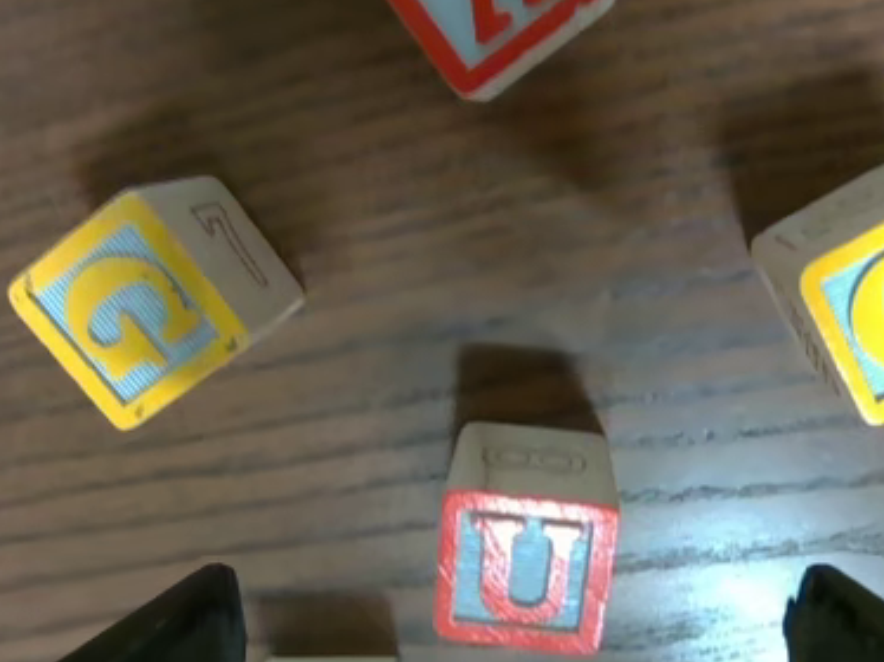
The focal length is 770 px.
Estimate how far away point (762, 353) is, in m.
0.15
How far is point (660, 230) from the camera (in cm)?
14.5
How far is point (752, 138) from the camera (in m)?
0.14
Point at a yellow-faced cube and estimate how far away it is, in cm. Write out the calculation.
Location: (164, 287)
Edges: (60, 363), (250, 221)
Size in pixels = sqrt((250 - 60)**2 + (363 - 221)**2) = 237 px
Real size ~ 4.0 cm
Distance from the camera = focal length * real size / size in pixels = 770 * 4.0 / 237 = 13.0 cm
